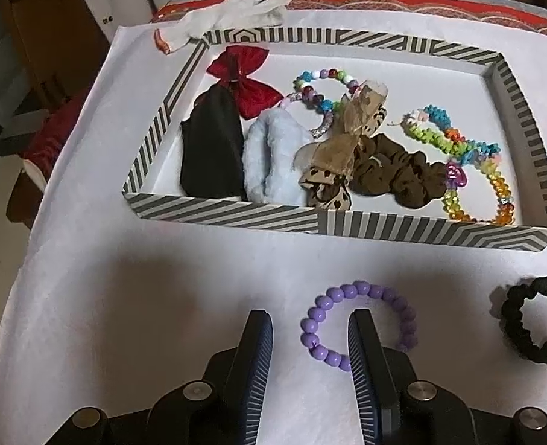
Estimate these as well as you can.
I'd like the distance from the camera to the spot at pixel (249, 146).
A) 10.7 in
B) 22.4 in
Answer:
A
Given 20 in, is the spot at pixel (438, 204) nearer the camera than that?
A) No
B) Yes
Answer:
B
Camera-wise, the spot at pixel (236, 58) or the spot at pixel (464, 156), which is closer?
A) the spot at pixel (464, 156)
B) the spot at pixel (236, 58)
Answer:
A
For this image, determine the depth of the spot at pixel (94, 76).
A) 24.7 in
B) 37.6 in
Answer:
B
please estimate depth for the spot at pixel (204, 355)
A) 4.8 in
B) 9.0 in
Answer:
B
